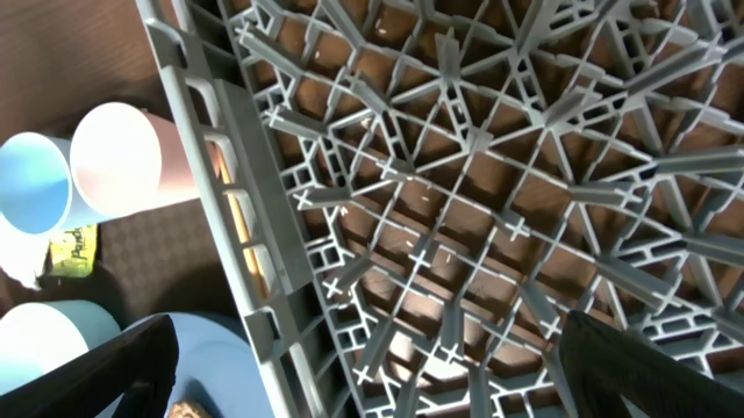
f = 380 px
Relative to the end effector, the light blue cup at x=44, y=207 falls on the left.
The remaining forward travel before the fingers are even with the light blue cup at x=44, y=207 is 7.8 inches.
